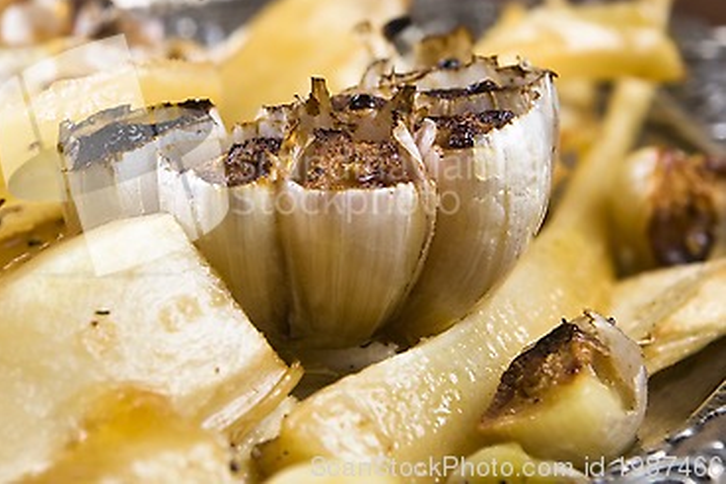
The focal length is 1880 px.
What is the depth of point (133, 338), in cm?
17.6
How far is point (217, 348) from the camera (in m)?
0.18
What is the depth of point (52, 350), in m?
0.17
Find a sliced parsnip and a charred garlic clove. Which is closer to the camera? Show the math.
Sliced parsnip: pixel (312, 24), depth ≈ 26.2 cm
Charred garlic clove: pixel (480, 180), depth ≈ 18.8 cm
Comparison: 18.8 < 26.2
Closer: charred garlic clove
